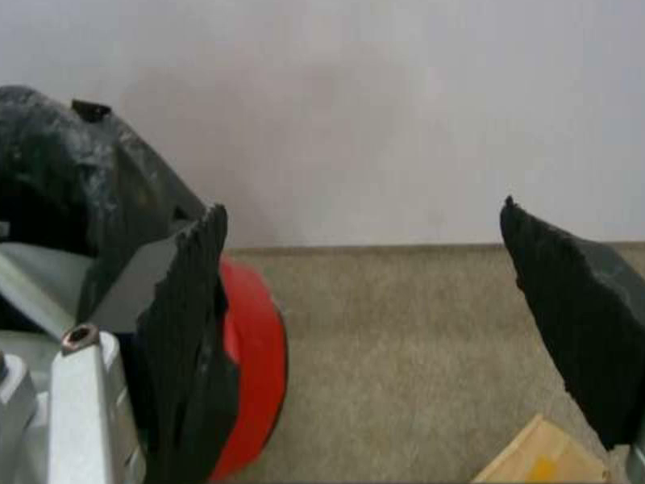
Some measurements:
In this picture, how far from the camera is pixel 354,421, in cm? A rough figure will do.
Approx. 53 cm.
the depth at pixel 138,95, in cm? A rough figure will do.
Approx. 55 cm.
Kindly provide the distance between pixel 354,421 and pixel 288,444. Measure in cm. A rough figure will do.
Approx. 9 cm.
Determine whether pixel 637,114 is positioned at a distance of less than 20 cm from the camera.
No.
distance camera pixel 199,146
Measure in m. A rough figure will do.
Approx. 0.59 m.
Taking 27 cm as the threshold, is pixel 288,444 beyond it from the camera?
Yes.
